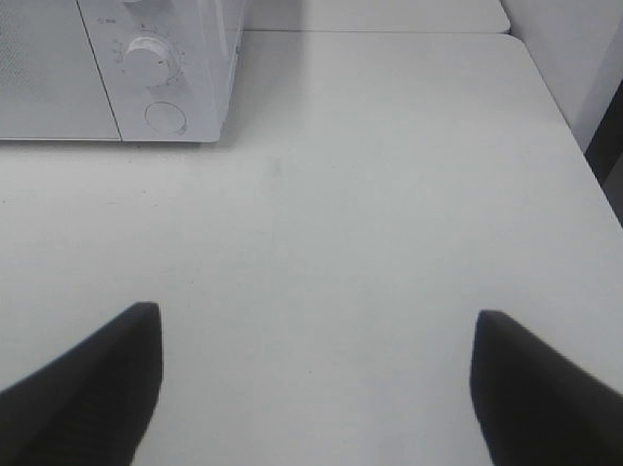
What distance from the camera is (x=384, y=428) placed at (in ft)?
1.148

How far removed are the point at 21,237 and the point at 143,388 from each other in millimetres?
404

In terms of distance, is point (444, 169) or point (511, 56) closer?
point (444, 169)

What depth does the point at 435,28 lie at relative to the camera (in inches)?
26.29

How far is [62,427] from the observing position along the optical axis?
7.9 centimetres

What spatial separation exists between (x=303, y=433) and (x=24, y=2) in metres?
0.371

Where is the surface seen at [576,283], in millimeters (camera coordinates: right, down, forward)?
(205, 39, 420)

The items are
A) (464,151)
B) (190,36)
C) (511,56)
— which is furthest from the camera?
(511,56)

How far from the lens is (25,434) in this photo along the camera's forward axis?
7.3cm

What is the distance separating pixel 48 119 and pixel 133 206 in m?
0.113

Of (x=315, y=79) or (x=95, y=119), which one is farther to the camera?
(x=315, y=79)

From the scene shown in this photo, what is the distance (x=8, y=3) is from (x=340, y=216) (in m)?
0.304

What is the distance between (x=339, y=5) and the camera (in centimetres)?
70.7

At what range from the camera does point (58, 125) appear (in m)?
0.493

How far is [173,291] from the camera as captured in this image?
41.8cm

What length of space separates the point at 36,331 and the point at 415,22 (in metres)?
0.549

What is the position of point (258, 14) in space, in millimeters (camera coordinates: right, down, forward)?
(-69, -285, 694)

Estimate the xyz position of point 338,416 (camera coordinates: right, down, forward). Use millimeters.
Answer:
(17, 118, 355)

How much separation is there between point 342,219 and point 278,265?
0.238 ft

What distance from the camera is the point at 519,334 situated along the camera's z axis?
103mm

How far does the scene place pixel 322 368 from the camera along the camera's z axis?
14.81 inches

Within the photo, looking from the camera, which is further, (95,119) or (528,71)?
(528,71)

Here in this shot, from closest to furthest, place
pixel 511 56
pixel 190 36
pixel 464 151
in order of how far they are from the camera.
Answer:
pixel 190 36 → pixel 464 151 → pixel 511 56
